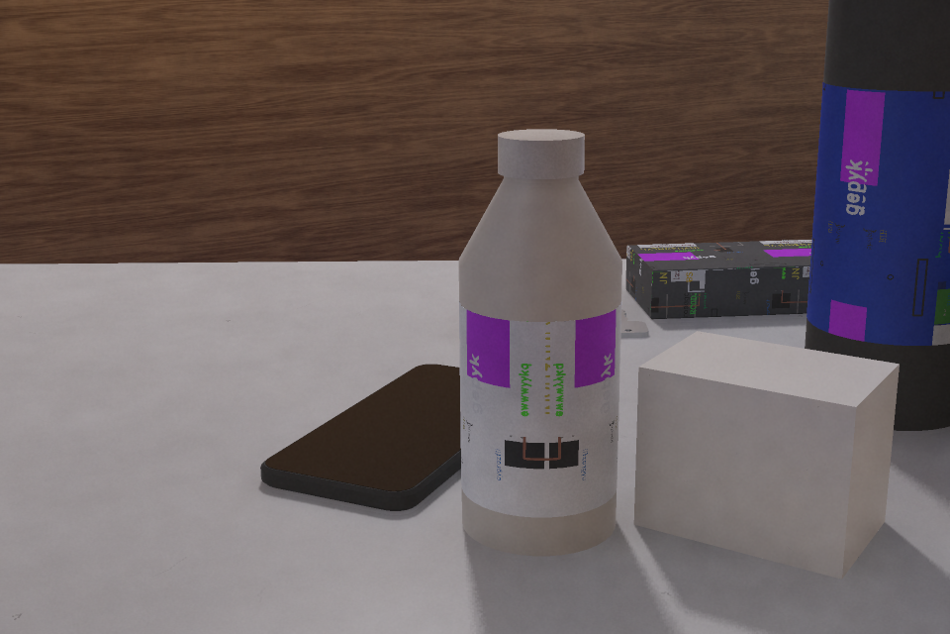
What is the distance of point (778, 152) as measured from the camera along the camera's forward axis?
355.3 centimetres

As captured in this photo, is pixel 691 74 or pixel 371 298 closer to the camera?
pixel 371 298

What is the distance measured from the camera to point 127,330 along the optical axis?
2.299ft

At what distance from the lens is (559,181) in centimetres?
40.7

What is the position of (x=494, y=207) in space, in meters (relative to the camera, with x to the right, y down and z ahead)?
(0.007, -0.038, 0.414)

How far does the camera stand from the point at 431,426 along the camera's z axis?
0.526 meters

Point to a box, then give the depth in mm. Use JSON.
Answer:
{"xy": [719, 278], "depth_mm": 709}

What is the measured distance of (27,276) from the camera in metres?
0.827

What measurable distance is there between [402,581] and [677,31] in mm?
3046

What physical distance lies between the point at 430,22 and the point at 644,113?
700 millimetres

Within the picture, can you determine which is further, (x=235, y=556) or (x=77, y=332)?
(x=77, y=332)

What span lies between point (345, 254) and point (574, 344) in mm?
2572

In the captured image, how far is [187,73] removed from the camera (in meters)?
2.657

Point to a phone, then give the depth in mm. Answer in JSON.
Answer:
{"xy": [380, 445], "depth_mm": 506}

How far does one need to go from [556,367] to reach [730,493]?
3.12 inches

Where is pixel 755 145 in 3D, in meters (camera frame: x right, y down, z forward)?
(0.819, -0.501, 3.504)

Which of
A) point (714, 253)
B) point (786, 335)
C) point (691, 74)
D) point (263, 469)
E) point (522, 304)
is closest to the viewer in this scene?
point (522, 304)

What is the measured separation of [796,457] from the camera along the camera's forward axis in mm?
407

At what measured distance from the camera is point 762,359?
0.440 m
